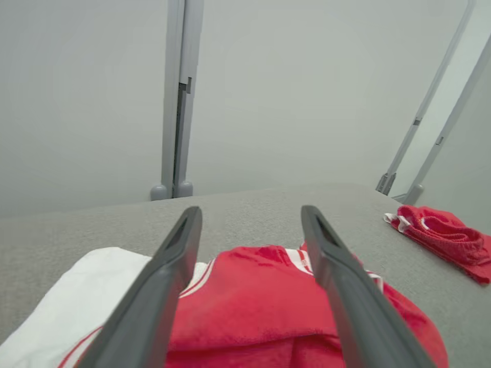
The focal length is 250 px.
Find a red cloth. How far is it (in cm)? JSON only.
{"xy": [468, 248], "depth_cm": 32.6}
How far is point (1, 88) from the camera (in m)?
0.396
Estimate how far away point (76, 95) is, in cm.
45.7
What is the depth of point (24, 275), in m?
0.206
